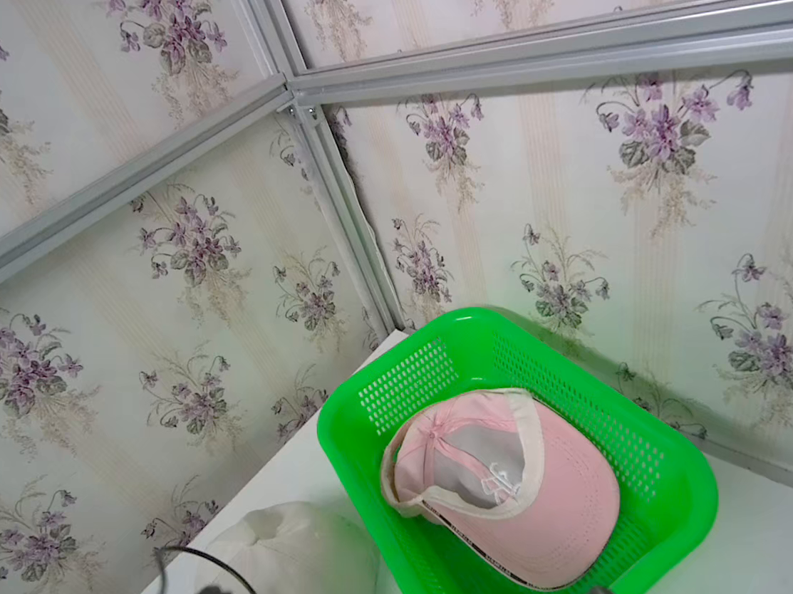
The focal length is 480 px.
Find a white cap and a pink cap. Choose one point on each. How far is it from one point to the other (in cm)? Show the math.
White cap: at (306, 559), depth ≈ 44.3 cm
Pink cap: at (491, 467), depth ≈ 54.4 cm
Gap in the image plane ≈ 19.9 cm
Depth gap = 54.4 − 44.3 = 10.1 cm
Straight-line distance = √(gap in the image plane² + depth gap²) = √(19.9² + 10.1²) = 22.3 cm
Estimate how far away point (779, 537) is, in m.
0.425
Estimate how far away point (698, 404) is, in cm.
51.6
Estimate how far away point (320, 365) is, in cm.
80.1
